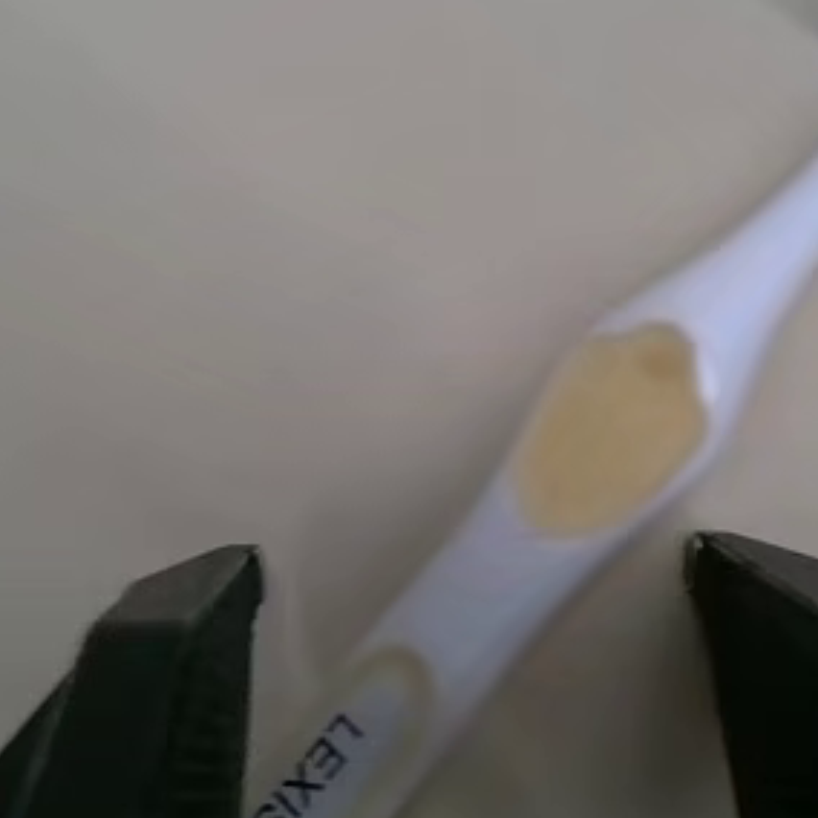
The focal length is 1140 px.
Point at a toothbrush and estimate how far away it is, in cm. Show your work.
Location: (620, 410)
Endpoints: (601, 324), (733, 425)
Span in pixels = √((733 - 601)² + (425 - 324)²) = 166 px
Real span ≈ 1.5 cm
Distance = focal length · real span / span in pixels = 1140 · 1.5 / 166 = 10.3 cm
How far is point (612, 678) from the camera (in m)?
0.103
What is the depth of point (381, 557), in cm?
10.8
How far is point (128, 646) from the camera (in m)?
0.073
